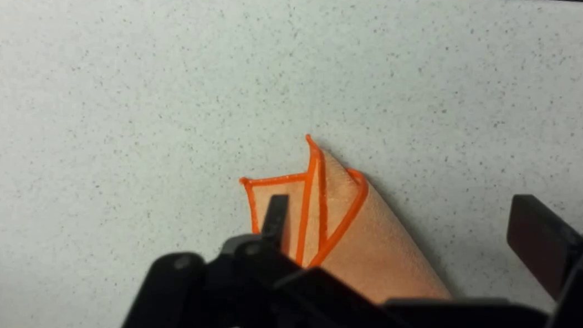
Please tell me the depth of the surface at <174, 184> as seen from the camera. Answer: Approx. 12.6 inches.
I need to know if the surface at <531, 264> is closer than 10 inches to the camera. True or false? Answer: True.
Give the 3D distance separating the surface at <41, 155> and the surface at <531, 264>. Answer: Approx. 14.4 inches.
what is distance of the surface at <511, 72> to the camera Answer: Approx. 9.2 inches.
